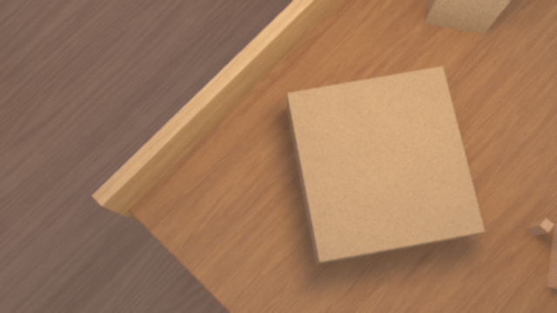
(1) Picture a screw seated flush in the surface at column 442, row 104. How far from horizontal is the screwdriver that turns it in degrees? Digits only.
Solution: 90
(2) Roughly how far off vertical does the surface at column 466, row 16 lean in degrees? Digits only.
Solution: 0
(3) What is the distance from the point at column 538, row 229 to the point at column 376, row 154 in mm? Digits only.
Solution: 259
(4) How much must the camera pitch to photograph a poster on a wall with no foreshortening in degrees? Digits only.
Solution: 78
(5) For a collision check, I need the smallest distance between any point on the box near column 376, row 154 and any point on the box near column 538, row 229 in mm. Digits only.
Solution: 88
